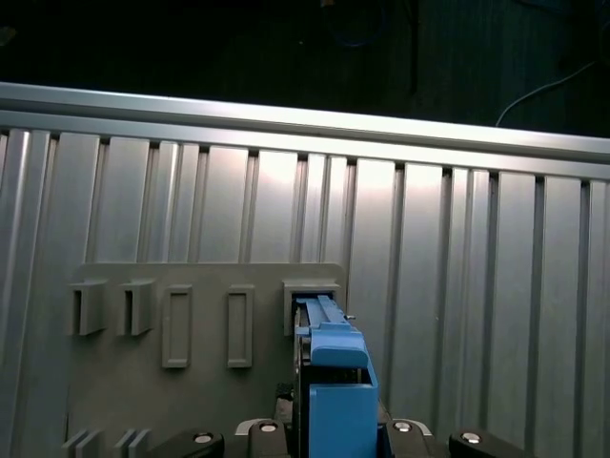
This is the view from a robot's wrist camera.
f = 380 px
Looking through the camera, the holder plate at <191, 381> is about 28.0cm away.
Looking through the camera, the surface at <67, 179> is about 29.4cm away.
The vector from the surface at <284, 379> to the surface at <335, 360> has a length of 18.6cm.
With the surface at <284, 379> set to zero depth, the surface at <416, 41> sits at 79.6cm.
